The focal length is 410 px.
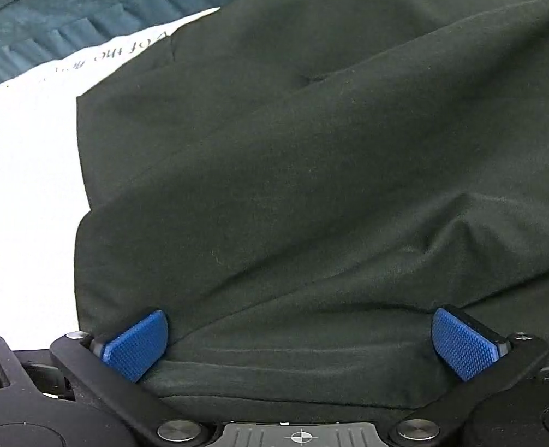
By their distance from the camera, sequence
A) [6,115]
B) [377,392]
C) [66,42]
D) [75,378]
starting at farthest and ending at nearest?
[66,42] > [6,115] > [377,392] > [75,378]

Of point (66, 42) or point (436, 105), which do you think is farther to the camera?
point (66, 42)

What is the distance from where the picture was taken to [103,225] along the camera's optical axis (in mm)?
141

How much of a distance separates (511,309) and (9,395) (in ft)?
0.47

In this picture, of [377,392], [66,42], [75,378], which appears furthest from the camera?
[66,42]

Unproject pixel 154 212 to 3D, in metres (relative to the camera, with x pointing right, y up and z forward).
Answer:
(-0.041, 0.004, 0.137)

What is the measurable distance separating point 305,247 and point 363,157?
0.04m

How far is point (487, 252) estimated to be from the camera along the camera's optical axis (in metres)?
0.12

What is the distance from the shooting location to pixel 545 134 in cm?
12.4

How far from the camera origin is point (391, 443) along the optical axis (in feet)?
0.20

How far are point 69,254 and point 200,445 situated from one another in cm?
13.7

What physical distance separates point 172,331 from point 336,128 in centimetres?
8.6

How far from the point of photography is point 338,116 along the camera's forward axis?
0.12m

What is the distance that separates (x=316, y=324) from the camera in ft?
0.42

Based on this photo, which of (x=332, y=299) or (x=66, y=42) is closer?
(x=332, y=299)

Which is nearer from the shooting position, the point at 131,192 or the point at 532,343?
the point at 532,343

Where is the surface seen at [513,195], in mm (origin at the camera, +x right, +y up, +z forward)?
(80, 9, 120)

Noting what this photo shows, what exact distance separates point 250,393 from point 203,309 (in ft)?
0.11

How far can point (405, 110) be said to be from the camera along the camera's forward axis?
125mm

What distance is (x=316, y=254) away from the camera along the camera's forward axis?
0.435 feet

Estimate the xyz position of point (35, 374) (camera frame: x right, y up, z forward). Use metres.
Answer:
(-0.062, -0.039, 0.088)

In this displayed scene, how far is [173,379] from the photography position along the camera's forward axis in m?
0.12

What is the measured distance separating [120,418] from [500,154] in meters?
0.14
